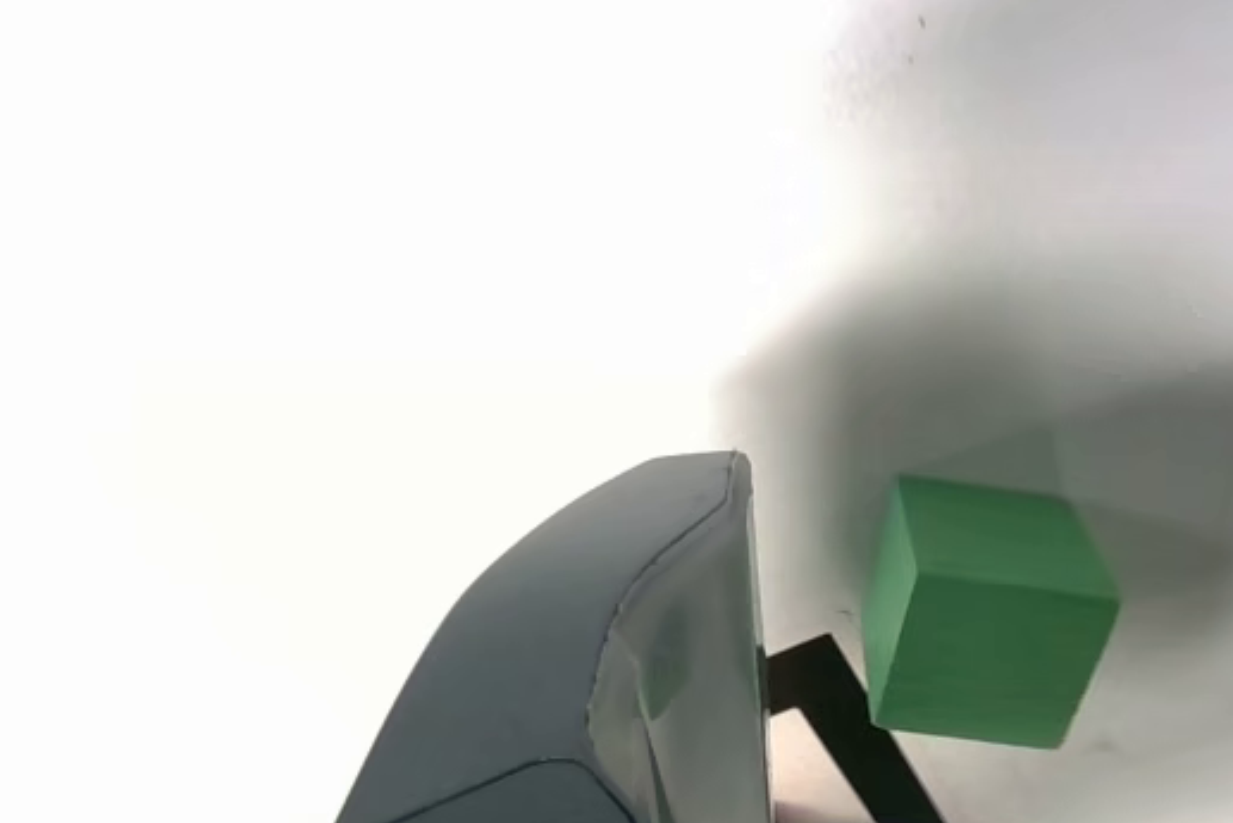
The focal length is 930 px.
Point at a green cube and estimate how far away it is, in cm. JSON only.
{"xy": [986, 614], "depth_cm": 17.4}
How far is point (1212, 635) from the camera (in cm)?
22.4
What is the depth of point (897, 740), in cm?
24.7
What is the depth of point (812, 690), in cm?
23.8
